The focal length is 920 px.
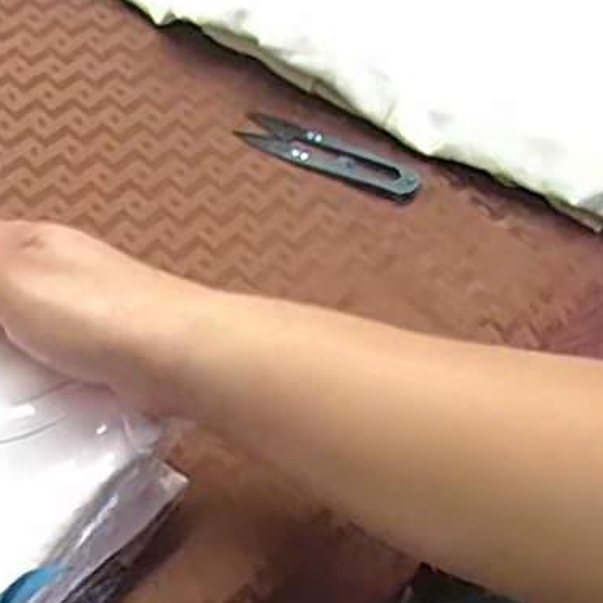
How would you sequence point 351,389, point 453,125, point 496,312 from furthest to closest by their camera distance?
point 453,125
point 496,312
point 351,389

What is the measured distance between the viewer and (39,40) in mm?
533

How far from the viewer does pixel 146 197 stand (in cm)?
47.8

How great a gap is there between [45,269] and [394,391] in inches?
4.76

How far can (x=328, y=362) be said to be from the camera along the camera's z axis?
29.3 cm

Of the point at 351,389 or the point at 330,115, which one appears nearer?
the point at 351,389

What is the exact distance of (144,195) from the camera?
47.8 cm

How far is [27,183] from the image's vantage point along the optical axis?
0.481m

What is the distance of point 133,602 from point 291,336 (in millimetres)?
136

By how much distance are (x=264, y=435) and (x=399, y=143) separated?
24.1 cm

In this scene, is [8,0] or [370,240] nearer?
[370,240]

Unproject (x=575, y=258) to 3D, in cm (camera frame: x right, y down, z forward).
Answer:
(13.2, -2.0, 45.6)

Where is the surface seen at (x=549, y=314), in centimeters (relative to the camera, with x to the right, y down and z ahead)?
(11.8, 0.6, 44.5)

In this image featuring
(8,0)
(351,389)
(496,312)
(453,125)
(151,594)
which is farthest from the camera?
(8,0)

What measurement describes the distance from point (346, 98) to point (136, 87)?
120mm

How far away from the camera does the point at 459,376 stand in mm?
292

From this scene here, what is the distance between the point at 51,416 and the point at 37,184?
0.645 ft

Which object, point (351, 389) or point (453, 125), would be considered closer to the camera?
point (351, 389)

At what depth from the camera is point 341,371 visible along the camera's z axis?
292 millimetres

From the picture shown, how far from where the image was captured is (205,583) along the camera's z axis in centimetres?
36.1

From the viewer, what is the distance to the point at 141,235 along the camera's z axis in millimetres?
465

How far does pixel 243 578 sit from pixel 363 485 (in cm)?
9.8

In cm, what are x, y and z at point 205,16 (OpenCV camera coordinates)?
(-5.2, -15.3, 50.5)
